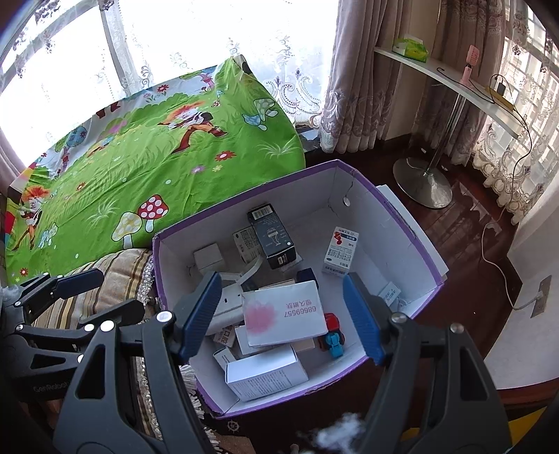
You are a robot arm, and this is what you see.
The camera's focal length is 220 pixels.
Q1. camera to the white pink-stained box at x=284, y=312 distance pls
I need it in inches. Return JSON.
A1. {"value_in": 8.9}

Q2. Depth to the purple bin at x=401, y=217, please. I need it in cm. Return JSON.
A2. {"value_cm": 25.5}

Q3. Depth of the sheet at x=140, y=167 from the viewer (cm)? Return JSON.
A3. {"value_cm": 36.1}

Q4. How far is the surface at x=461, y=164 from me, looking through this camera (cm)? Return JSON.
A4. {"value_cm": 113.3}

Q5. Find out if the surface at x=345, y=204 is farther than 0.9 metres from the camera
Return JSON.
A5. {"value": false}

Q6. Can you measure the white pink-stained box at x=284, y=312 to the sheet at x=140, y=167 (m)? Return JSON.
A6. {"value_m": 0.384}

